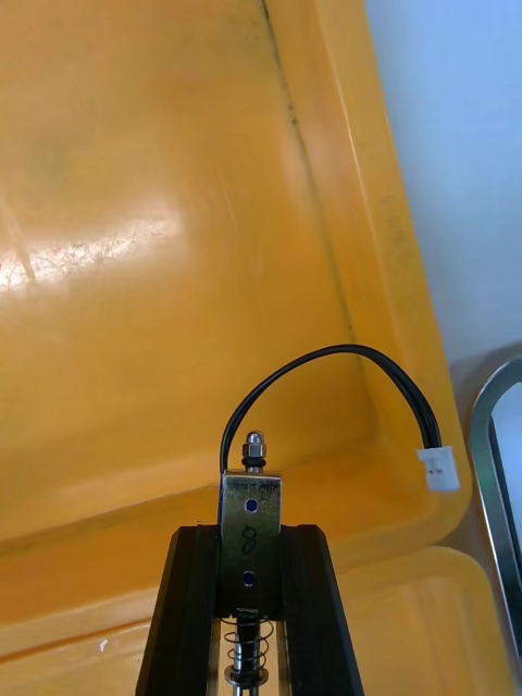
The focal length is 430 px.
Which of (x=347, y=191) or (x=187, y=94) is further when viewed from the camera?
(x=187, y=94)

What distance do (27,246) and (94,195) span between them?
0.145 ft

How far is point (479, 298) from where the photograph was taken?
0.742ft

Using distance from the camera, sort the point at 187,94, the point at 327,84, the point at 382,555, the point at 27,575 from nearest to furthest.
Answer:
the point at 327,84
the point at 382,555
the point at 187,94
the point at 27,575

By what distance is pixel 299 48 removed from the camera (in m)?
0.176

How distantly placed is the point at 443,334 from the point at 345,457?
0.086 meters

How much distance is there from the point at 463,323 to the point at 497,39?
138 mm

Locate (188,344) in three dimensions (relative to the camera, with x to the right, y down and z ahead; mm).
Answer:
(-33, 4, 230)

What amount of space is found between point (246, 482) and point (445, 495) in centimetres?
11.2

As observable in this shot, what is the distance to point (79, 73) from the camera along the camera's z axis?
0.670 feet

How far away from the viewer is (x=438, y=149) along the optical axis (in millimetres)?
212

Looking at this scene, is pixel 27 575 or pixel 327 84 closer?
pixel 327 84

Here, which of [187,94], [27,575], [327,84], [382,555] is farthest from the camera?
[27,575]

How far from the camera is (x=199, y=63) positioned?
0.668 ft

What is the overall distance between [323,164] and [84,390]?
171 millimetres

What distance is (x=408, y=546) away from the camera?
0.593 feet

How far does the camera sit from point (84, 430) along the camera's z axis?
0.785ft

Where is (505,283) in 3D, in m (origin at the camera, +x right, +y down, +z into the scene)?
(0.135, -0.029, 0.224)

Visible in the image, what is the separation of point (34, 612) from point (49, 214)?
0.630ft

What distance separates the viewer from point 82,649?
7.62 inches

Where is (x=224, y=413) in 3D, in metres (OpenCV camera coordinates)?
(-0.015, 0.042, 0.238)

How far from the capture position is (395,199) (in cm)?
15.2

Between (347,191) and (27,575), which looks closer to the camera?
(347,191)
